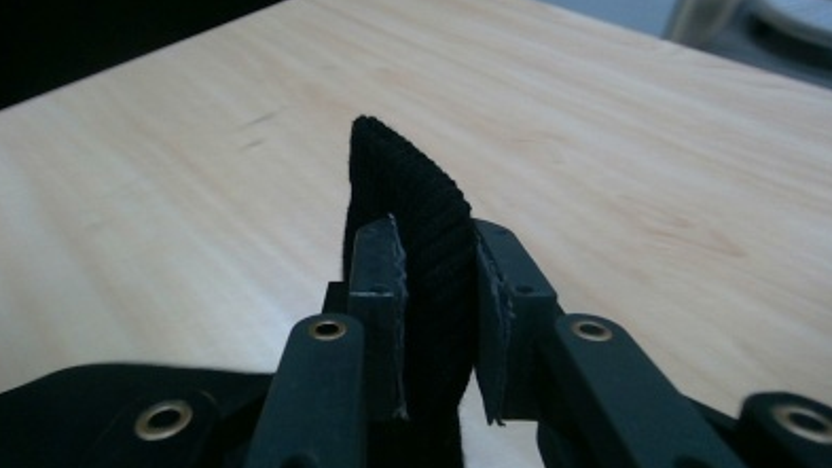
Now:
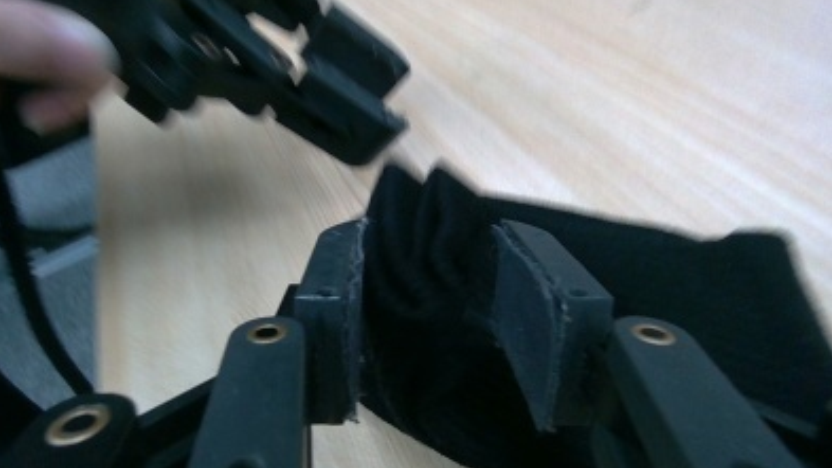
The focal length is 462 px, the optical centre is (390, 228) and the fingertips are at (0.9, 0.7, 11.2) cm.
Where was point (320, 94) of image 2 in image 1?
out of view
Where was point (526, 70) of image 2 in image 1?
[139, 216]
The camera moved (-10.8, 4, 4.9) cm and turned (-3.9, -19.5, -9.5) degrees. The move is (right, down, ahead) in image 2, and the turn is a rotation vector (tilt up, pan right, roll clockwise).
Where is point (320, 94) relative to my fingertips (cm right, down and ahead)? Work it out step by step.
Same point in image 1: out of view, so can't triangulate
Depth ≈ 13.9 cm
Right of the camera = (x - centre x) * depth / focal length = (320 - 390) * 13.9 / 462 = -2.1 cm
Down from the camera = (y - centre y) * depth / focal length = (94 - 228) * 13.9 / 462 = -4.0 cm
From the fingertips = (right, down, depth) - fingertips = (-2.1, -4.0, 13.9) - (0.9, 0.7, 11.2) = (-3.0, -4.7, 2.7) cm
Would closing now pinch that exact spot? no
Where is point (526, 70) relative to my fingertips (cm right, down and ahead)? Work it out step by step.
Same point in image 1: (139, 216)
Lens distortion: small
Without the rotation = (139, 216) rotated by (3.9, 19.5, 9.5) degrees = (322, 162)
Parallax in x = 322 - 526 = -204 px
Pixels from centre = 322 - 390 = -68 px
Depth = (focal length * move right - pixels from centre * move ahead) / parallax = (462 * (-10.8) - (-68) * 4.9) / (-204) = (-4989.6 - (-333.2)) / (-204) = -4656.4 / (-204) = 22.8 cm
Right of the camera = (x - centre x) * depth / focal length = (526 - 390) * 22.8 / 462 = 6.7 cm
Down from the camera = (y - centre y) * depth / focal length = (70 - 228) * 22.8 / 462 = -7.8 cm
From the fingertips = (right, down, depth) - fingertips = (6.7, -7.8, 22.8) - (0.9, 0.7, 11.2) = (5.8, -8.5, 11.6) cm
Would closing now pinch that exact spot? no
